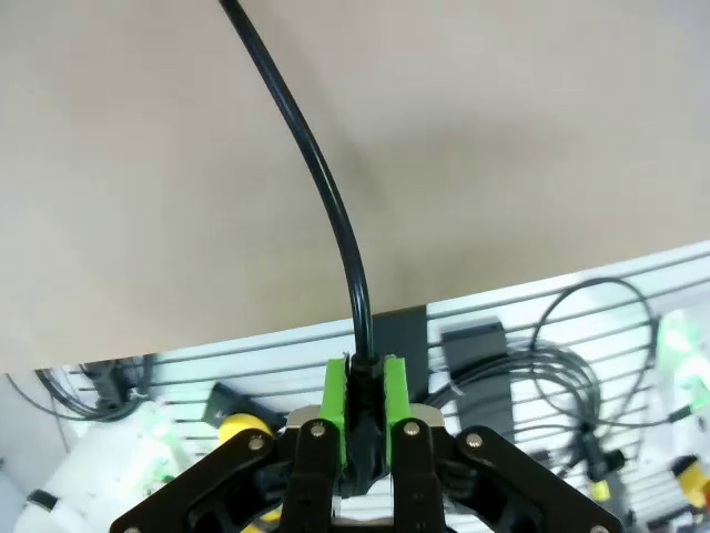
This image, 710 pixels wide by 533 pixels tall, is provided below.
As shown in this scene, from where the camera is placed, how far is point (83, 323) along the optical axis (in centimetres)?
24.2

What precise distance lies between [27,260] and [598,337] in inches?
20.04

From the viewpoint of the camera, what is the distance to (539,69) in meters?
0.15

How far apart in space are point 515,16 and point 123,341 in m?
0.30

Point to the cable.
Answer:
[323,189]

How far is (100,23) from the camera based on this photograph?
165 millimetres

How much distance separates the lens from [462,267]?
0.629 feet

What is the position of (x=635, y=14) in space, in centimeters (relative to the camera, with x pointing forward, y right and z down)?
(13.1, 13.6, -12.6)

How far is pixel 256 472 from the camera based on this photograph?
9.4 cm

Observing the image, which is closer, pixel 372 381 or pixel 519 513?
pixel 519 513

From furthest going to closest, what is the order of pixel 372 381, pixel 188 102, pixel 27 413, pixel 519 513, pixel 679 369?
pixel 27 413 > pixel 679 369 > pixel 188 102 > pixel 372 381 > pixel 519 513

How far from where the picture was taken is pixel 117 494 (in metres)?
0.38

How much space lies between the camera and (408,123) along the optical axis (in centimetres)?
17.1

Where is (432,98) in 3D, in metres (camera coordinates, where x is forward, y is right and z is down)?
(0.165, 0.034, -0.078)

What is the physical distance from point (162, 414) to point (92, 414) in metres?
0.10

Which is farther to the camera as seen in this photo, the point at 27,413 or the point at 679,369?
the point at 27,413

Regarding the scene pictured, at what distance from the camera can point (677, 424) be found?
1.159 feet

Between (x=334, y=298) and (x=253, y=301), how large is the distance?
0.149ft
